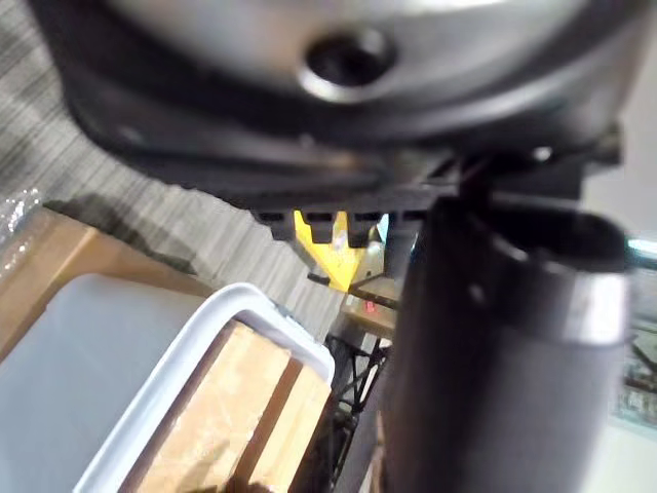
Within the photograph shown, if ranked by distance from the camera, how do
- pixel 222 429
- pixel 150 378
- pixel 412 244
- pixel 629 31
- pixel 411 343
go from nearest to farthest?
pixel 629 31 → pixel 411 343 → pixel 412 244 → pixel 150 378 → pixel 222 429

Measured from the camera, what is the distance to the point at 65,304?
0.45m

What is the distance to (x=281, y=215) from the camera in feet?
0.34

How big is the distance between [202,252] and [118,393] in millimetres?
645

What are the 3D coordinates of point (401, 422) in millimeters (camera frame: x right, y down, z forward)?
(12, 33, 64)

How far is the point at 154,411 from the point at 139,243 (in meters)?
0.58

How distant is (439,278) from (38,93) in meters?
0.77

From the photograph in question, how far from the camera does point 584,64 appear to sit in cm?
4.3

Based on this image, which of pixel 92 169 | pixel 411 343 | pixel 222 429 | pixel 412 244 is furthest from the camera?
pixel 92 169

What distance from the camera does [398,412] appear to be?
0.215ft

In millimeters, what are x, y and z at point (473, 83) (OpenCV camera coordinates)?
(19, -26, 45)

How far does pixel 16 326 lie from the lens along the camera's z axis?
0.45 metres

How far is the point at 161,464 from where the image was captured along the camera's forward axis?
296 millimetres

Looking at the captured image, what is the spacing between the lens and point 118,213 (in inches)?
26.83

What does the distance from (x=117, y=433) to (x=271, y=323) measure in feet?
0.57

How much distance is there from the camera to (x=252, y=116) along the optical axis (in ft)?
0.16

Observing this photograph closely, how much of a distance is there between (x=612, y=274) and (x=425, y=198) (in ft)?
0.12

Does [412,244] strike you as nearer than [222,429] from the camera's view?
Yes

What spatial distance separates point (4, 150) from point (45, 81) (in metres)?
0.14

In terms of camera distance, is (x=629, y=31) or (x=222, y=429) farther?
(x=222, y=429)

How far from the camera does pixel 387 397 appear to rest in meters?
0.07

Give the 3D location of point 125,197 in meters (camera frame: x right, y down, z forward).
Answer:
(-0.487, -0.148, 0.686)

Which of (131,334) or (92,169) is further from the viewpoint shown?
(92,169)
